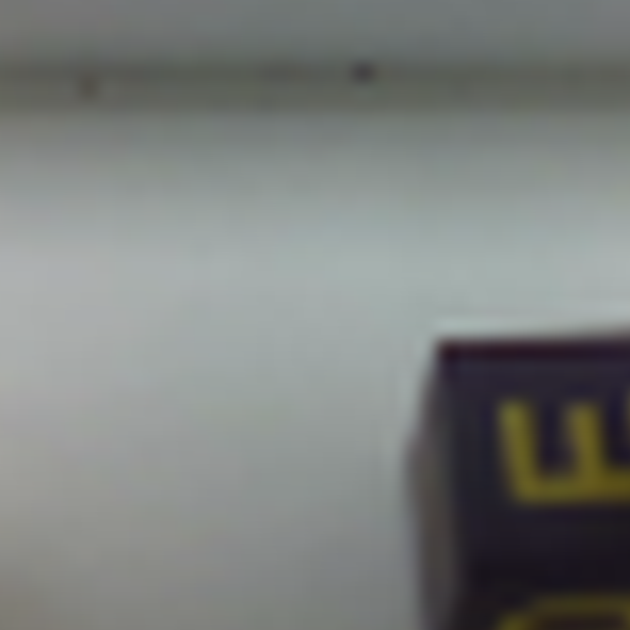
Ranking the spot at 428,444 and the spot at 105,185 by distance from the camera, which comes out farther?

the spot at 105,185

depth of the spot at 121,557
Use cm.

24.7 centimeters

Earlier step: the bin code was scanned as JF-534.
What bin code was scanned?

The scanned bin code was JF-534.

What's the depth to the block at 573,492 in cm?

21.8 centimeters

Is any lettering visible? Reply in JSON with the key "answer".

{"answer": "yes"}

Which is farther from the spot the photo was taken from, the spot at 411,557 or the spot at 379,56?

the spot at 379,56

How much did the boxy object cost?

I can't tell its price from the photo.

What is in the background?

The background is a plain, blurry grey surface with a darker band across the top.

